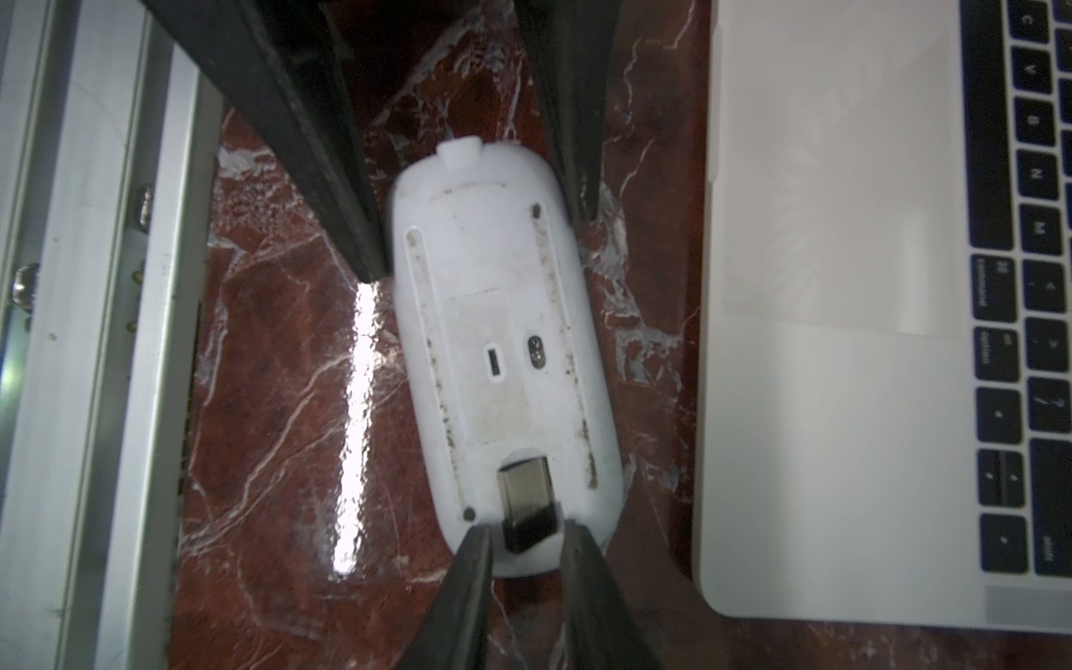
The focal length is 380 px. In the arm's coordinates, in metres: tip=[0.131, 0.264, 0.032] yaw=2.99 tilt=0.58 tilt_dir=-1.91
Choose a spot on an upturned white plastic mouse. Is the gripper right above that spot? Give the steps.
Upturned white plastic mouse: pixel (499, 324)
Spot straight below the gripper: (529, 544)
Offset right in the image: about -0.009 m
Offset up in the image: about 0.051 m
Image right, in the arm's axes = (cos(yaw), sin(yaw)) = (cos(2.99), sin(2.99)) = (-0.989, 0.151)
Image up, in the arm's axes = (-sin(yaw), cos(yaw)) = (-0.151, -0.989)
Move = offset right * image right + offset up * image up = -0.009 * (-0.989, 0.151) + 0.051 * (-0.151, -0.989) = (0.001, -0.052) m
Goal = tip + move = (0.131, 0.264) + (0.001, -0.052) = (0.132, 0.212) m
Length of the move = sqrt(0.001^2 + (-0.052)^2) = 0.052 m
Lined up (within 0.02 m)? 0.052 >= 0.02, so no
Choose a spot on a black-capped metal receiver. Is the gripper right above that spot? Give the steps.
Black-capped metal receiver: pixel (525, 493)
Spot straight below the gripper: (529, 544)
Offset right in the image: about -0.002 m
Offset up in the image: about 0.012 m
Image right, in the arm's axes = (cos(yaw), sin(yaw)) = (cos(2.99), sin(2.99)) = (-0.989, 0.151)
Image up, in the arm's axes = (-sin(yaw), cos(yaw)) = (-0.151, -0.989)
Move = offset right * image right + offset up * image up = -0.002 * (-0.989, 0.151) + 0.012 * (-0.151, -0.989) = (0.000, -0.012) m
Goal = tip + move = (0.131, 0.264) + (0.000, -0.012) = (0.131, 0.252) m
Length of the move = sqrt(0.000^2 + (-0.012)^2) = 0.012 m
Lined up (within 0.02 m)? 0.012 < 0.02, so yes
